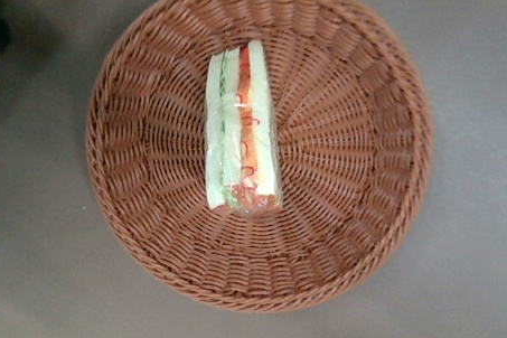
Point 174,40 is 3 centimeters above the table.
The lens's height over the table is 42 centimeters.
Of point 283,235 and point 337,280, point 283,235 is lower.
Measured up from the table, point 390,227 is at 6 centimeters.
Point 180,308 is 0 centimeters above the table.
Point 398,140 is 4 centimeters above the table.
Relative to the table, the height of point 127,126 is 3 centimeters.
